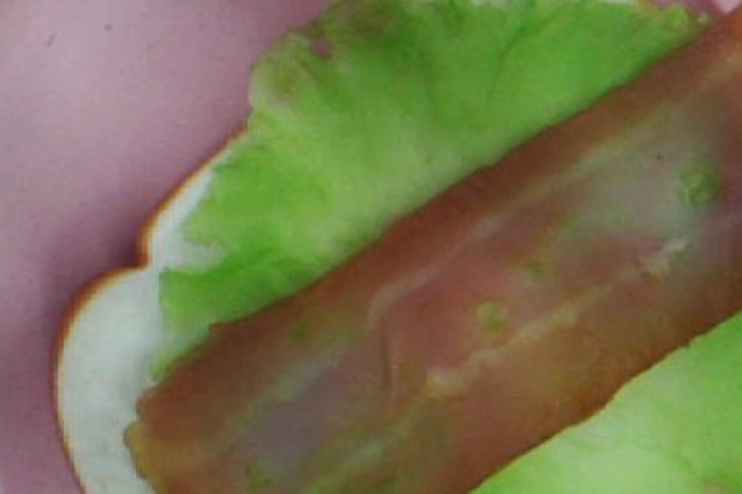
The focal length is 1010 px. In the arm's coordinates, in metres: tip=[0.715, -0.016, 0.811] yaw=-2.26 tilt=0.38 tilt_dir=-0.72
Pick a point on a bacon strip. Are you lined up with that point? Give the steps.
Bacon strip: pixel (343, 412)
Spot straight below the gripper: (366, 410)
Gap right in the picture ≈ -0.004 m
Gap up in the picture ≈ 0.000 m
Picture right, in the arm's axes = (cos(yaw), sin(yaw)) = (cos(-2.26), sin(-2.26)) = (-0.636, -0.772)
Picture up, in the arm's axes = (-sin(yaw), cos(yaw)) = (0.772, -0.636)
Move = gap right * picture right + gap up * picture up = -0.004 * (-0.636, -0.772) + 0.000 * (0.772, -0.636) = (0.003, 0.003) m
Goal = tip + move = (0.715, -0.016) + (0.003, 0.003) = (0.718, -0.013) m
Length of the move = sqrt(0.003^2 + 0.003^2) = 0.004 m
Lined up (within 0.02 m)? 0.004 < 0.02, so yes
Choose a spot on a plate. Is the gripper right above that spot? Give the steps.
Plate: pixel (58, 68)
Spot straight below the gripper: (366, 410)
Gap right in the picture ≈ -0.057 m
Gap up in the picture ≈ 0.055 m
Picture right, in the arm's axes = (cos(yaw), sin(yaw)) = (cos(-2.26), sin(-2.26)) = (-0.636, -0.772)
Picture up, in the arm's axes = (-sin(yaw), cos(yaw)) = (0.772, -0.636)
Move = gap right * picture right + gap up * picture up = -0.057 * (-0.636, -0.772) + 0.055 * (0.772, -0.636) = (0.079, 0.009) m
Goal = tip + move = (0.715, -0.016) + (0.079, 0.009) = (0.794, -0.007) m
Length of the move = sqrt(0.079^2 + 0.009^2) = 0.080 m
Lined up (within 0.02 m)? 0.080 >= 0.02, so no
